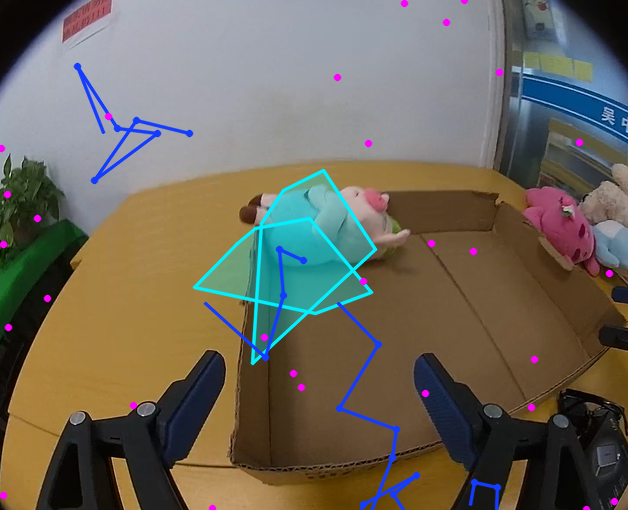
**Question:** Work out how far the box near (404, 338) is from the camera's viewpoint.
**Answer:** 10.4 inches.

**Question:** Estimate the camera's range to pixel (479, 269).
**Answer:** 13.8 inches.

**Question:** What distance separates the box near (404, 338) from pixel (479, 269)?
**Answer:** 7.5 inches.

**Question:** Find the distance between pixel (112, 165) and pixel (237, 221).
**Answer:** 24.6 inches.

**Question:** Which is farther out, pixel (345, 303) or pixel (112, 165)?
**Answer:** Pixel (112, 165).

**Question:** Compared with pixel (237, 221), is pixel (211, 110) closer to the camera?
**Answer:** No.

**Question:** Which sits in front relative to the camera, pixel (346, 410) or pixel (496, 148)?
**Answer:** Pixel (346, 410).

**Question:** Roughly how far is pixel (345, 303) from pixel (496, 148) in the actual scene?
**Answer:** 38.6 inches.

